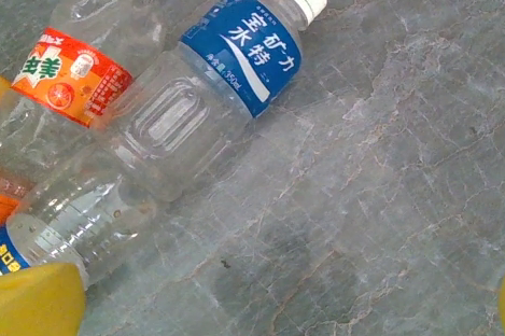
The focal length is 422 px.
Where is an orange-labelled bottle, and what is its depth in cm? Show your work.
Pixel: (66, 76)
Edge pixels: (17, 74), (87, 132)
Apparent size = sqrt((87 - 17)^2 + (132 - 74)^2) = 91 px
True size ≈ 5.0 cm
Distance from the camera = focal length * true size / apparent size = 422 * 5.0 / 91 = 23.2 cm
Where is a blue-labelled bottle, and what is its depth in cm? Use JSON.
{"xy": [212, 86], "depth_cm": 23.2}
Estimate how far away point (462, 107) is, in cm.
28.9
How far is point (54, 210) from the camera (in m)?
0.217
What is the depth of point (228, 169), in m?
0.277
